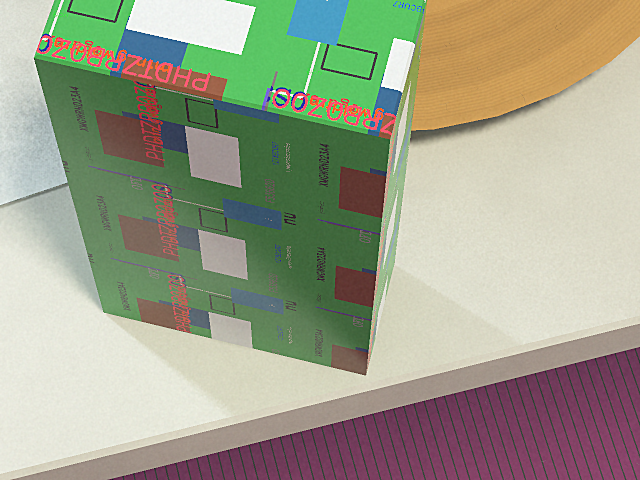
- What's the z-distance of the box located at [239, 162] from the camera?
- about 45.3 cm
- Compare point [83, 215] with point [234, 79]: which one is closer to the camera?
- point [234, 79]
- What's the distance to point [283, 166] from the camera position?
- about 44.9 cm
